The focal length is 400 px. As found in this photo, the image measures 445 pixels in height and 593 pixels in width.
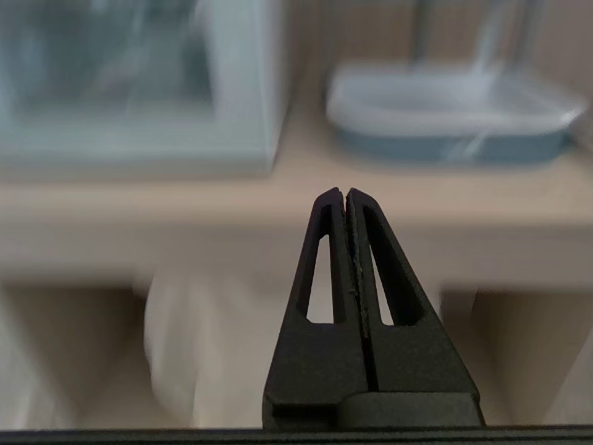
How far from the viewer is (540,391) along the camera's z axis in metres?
0.664

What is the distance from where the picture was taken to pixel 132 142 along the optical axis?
1.677 ft

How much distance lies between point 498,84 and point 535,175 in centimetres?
36.6

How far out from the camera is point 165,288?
0.660 metres

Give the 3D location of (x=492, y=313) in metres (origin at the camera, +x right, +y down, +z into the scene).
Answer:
(0.420, 0.194, 0.843)

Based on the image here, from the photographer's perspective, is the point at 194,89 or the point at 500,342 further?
the point at 500,342

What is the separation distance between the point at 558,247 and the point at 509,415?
0.466m

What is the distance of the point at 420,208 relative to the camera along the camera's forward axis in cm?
43.4

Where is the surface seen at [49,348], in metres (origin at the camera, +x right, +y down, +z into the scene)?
(-0.407, 0.207, 0.676)

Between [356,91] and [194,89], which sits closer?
[194,89]

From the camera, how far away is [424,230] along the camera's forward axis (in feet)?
1.427

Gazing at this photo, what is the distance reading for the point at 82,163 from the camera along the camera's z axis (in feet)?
1.763

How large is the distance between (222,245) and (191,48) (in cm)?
23.0

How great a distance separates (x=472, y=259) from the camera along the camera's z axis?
45.5cm

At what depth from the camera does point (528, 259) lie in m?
0.455

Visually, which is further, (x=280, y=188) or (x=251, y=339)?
(x=251, y=339)

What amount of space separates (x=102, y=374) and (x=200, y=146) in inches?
22.70

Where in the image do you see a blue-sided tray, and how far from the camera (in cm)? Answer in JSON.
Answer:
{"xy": [446, 117], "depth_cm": 49.5}
